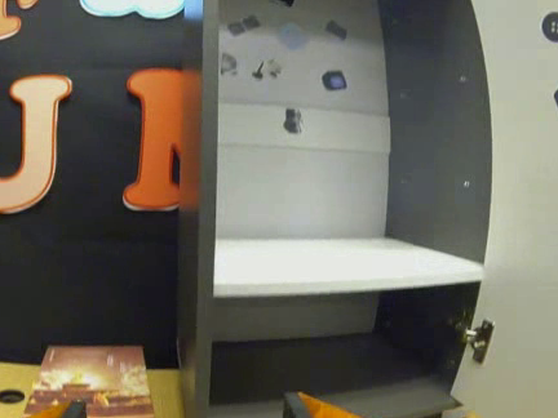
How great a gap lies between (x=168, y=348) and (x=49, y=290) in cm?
28.5

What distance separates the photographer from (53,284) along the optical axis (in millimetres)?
727

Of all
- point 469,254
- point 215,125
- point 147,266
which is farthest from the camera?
point 147,266

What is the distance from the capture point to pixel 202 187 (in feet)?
1.17

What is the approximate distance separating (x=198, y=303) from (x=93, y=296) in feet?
1.63

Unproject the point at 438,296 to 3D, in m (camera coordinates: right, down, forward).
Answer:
(0.237, 0.138, 0.559)

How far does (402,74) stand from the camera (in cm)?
65.8

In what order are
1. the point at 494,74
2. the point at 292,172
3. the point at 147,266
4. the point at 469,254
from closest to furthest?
the point at 494,74, the point at 469,254, the point at 292,172, the point at 147,266

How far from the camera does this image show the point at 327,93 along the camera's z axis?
0.68 metres

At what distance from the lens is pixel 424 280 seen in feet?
1.41

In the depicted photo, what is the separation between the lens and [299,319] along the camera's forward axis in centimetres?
67.2

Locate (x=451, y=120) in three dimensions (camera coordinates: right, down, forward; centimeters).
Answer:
(25.1, -14.0, 54.4)

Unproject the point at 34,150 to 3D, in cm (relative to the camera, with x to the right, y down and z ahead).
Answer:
(-46.6, -13.5, 69.0)

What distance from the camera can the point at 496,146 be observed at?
447mm

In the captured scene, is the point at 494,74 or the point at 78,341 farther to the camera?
the point at 78,341

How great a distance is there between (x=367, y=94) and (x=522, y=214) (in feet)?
1.29

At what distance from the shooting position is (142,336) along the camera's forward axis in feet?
2.56

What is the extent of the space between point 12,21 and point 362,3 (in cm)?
71.6

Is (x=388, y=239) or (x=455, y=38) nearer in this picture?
(x=455, y=38)

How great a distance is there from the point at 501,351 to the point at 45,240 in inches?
31.25

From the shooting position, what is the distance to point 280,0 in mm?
649

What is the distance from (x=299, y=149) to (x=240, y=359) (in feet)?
1.26

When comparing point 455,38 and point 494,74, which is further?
point 455,38
